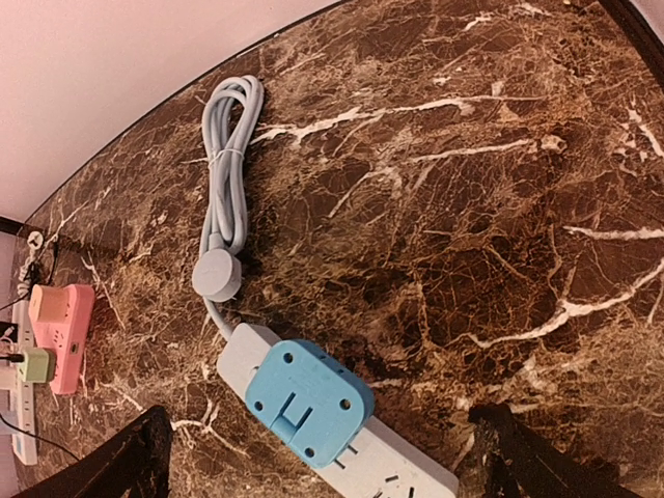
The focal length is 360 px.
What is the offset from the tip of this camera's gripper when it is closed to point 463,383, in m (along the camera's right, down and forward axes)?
(0.080, 0.024, 0.088)

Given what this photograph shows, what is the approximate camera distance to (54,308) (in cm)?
33.5

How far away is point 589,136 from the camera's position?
6.83 inches

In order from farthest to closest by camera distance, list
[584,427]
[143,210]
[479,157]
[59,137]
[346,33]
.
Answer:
[59,137] → [143,210] → [346,33] → [479,157] → [584,427]

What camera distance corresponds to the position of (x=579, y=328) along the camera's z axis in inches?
6.21

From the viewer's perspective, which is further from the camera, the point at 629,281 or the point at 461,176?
the point at 461,176

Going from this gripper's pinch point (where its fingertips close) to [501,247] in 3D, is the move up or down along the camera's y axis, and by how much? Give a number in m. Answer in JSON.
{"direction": "up", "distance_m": 0.053}

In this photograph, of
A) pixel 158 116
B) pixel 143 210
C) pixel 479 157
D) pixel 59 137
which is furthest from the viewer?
pixel 59 137

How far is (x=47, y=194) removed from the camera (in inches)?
23.22

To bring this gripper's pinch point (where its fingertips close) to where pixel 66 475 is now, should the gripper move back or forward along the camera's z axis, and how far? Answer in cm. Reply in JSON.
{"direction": "back", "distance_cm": 4.1}

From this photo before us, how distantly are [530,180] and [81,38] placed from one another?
0.47 meters

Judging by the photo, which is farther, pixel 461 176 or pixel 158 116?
pixel 158 116

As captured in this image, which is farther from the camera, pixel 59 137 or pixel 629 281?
pixel 59 137

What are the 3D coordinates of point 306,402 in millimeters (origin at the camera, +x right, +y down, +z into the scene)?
(-8, 80, 175)

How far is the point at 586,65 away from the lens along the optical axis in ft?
0.59

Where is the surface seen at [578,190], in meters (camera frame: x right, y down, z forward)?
(0.153, -0.035, 0.172)

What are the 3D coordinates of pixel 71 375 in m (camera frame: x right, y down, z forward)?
(-0.319, 0.159, 0.355)

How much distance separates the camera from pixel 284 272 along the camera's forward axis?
0.834 feet

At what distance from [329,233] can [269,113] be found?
0.14 meters

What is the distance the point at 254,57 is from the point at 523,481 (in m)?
0.40

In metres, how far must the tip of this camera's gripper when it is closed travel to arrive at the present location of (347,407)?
0.08

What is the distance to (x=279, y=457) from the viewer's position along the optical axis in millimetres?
222

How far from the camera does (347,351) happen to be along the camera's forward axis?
0.719 ft

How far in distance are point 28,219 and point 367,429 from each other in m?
0.91

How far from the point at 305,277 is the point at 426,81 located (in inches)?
6.67

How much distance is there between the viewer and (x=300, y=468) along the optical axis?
213 mm

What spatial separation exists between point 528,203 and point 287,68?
24.4 centimetres
